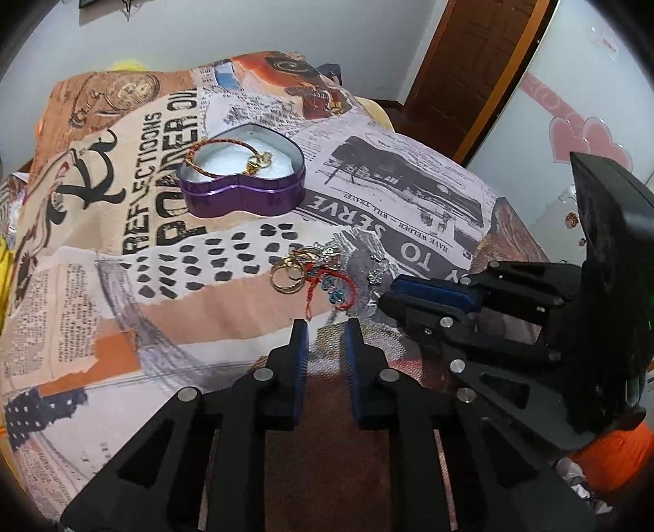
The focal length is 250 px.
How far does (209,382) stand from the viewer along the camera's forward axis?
9.5 cm

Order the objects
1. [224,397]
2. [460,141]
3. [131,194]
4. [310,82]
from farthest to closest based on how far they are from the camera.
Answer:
1. [460,141]
2. [310,82]
3. [131,194]
4. [224,397]

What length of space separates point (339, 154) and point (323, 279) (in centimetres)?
15.2

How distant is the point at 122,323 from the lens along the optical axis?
0.313ft

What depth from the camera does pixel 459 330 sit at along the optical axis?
10.9 centimetres

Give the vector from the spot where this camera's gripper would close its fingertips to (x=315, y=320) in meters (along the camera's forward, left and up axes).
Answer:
(0.013, 0.007, 0.002)

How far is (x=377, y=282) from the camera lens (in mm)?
166

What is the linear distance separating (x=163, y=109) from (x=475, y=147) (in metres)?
1.260

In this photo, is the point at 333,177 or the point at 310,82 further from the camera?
the point at 310,82

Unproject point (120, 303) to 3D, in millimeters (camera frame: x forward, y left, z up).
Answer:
(105, 117, -22)

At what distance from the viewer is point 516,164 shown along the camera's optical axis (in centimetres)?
83.6

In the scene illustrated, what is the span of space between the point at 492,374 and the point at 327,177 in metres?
0.203

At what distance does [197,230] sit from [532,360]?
21.8 cm

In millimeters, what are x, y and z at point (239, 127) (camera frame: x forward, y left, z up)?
(204, 85, 130)

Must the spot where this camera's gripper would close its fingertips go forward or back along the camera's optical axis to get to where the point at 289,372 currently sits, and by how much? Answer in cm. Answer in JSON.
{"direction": "back", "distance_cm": 4.9}

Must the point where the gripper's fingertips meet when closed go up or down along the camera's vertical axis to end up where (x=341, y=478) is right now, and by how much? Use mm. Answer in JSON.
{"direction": "down", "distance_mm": 65}

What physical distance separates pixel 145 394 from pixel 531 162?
1289 mm

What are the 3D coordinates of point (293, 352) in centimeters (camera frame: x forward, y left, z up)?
(9.3, 1.3, -3.4)

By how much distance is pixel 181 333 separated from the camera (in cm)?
10.8

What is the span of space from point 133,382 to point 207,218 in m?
0.134

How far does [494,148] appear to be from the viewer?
0.903 meters

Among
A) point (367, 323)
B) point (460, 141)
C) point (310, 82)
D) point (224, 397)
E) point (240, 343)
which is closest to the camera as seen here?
point (224, 397)

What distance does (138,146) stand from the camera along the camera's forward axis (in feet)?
0.637

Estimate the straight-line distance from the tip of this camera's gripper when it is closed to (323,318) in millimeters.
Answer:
15

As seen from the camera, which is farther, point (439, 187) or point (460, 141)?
point (460, 141)

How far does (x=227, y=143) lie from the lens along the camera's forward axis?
0.196 metres
